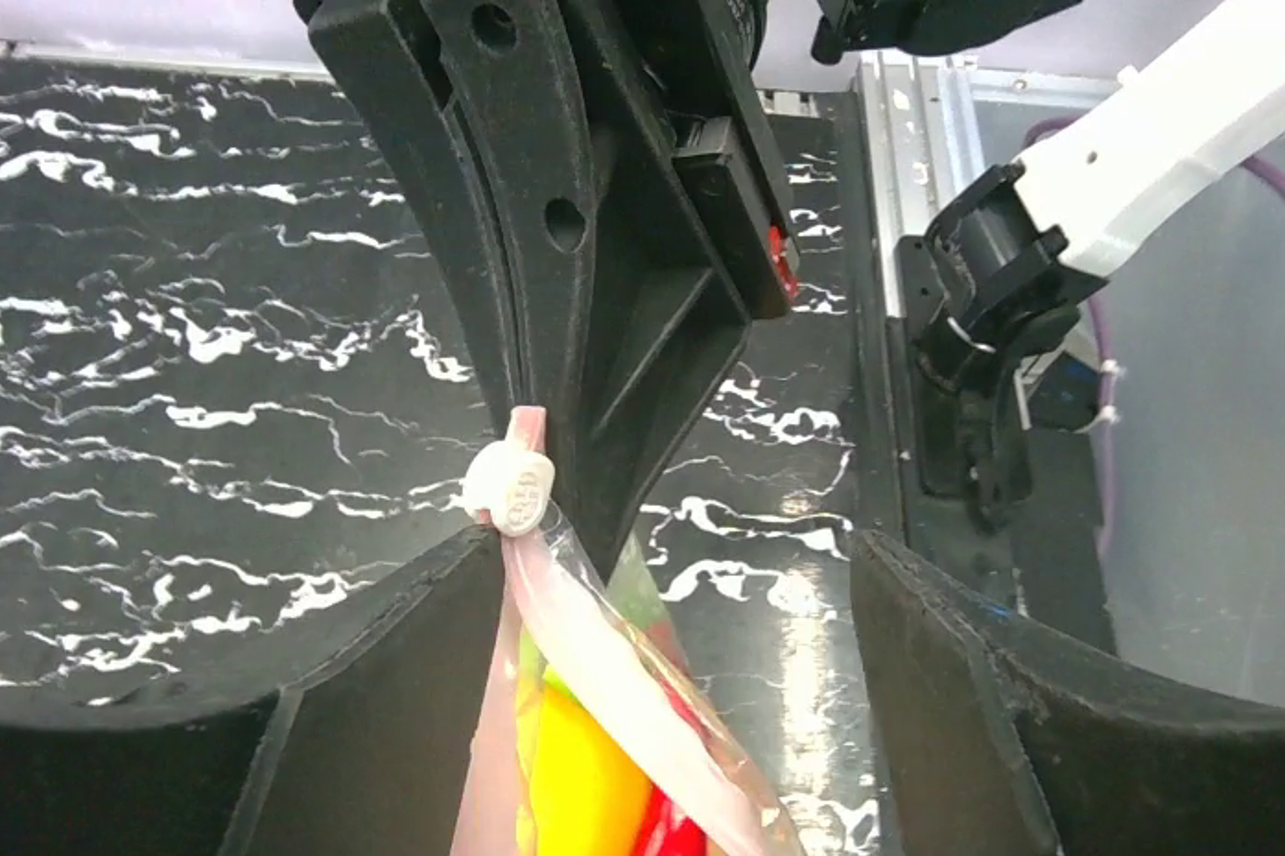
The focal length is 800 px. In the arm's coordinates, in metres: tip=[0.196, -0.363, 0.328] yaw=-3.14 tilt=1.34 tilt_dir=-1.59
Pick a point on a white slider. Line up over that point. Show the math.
White slider: at (509, 489)
Spot straight below the gripper: (638, 740)
Offset right in the image ≈ -0.030 m
Offset up in the image ≈ 0.006 m
Image right, in the arm's axes = (cos(yaw), sin(yaw)) = (cos(-3.14), sin(-3.14)) = (-1.000, -0.002)
Image up, in the arm's axes = (-sin(yaw), cos(yaw)) = (0.002, -1.000)
Move = offset right × image right + offset up × image up = -0.030 × (-1.000, -0.002) + 0.006 × (0.002, -1.000) = (0.030, -0.006) m
Target = tip + move = (0.196, -0.363) + (0.030, -0.006) = (0.226, -0.369) m
Distance to move = √(0.030² + (-0.006)²) = 0.031 m
Already lined up (within 0.02 m)? 0.031 ≥ 0.02, so no
